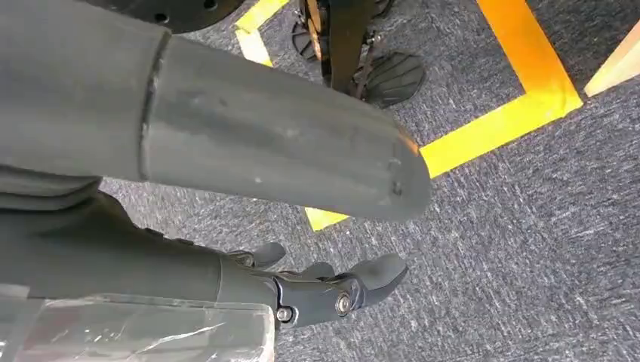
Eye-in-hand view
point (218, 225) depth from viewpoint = 31in
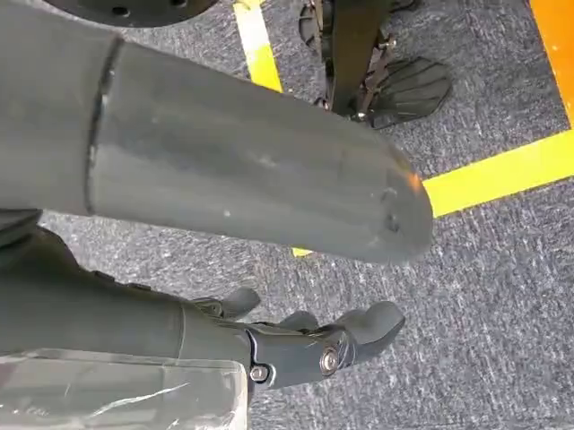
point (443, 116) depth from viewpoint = 22in
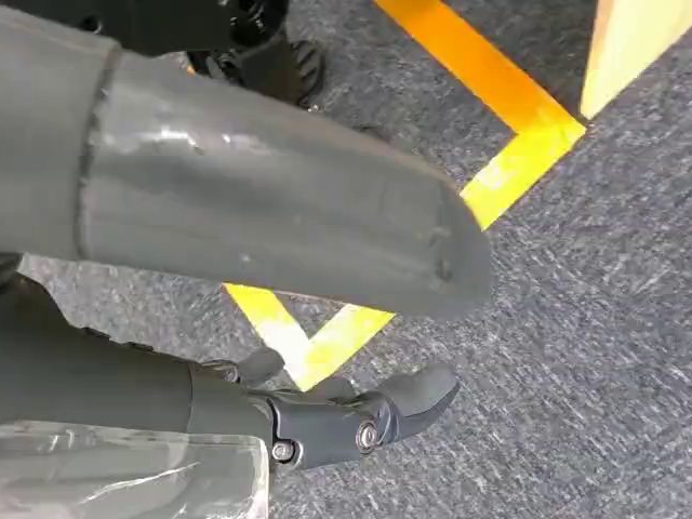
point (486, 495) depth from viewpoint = 22in
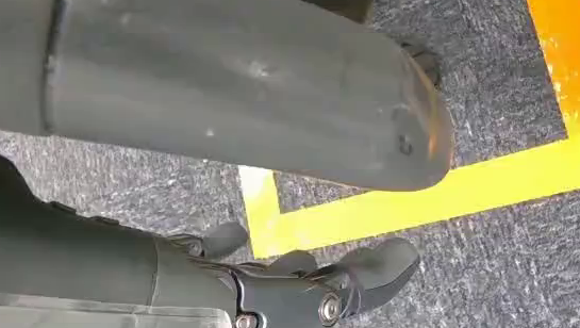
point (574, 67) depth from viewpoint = 21in
